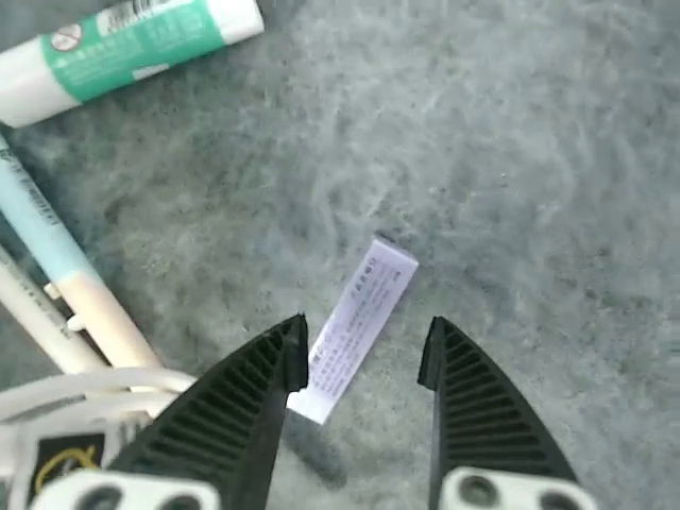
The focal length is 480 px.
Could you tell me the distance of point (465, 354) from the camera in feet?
0.38

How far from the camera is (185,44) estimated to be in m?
0.14

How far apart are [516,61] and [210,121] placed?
0.320 ft

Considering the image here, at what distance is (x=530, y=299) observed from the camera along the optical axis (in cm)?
15.8

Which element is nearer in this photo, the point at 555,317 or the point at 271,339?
the point at 271,339

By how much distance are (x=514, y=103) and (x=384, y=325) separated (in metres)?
0.08

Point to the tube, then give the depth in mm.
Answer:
(128, 44), 136 mm

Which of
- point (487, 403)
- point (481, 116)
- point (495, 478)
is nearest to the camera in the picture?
point (495, 478)

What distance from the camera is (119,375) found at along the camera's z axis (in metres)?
0.15

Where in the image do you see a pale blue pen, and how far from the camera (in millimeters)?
(48, 250), 151 millimeters

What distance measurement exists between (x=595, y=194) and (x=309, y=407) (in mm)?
116

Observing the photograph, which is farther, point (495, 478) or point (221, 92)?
point (221, 92)

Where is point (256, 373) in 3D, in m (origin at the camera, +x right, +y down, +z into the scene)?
(-0.021, 0.026, 0.108)

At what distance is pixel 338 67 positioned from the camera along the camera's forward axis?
0.15 meters

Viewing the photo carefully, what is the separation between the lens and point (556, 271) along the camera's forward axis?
15.7cm

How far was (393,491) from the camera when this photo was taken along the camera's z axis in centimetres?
16.9

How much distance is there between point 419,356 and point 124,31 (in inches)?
5.25

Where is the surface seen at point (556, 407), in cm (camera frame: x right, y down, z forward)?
(7.0, 5.1, 16.3)

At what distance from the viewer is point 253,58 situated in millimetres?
151
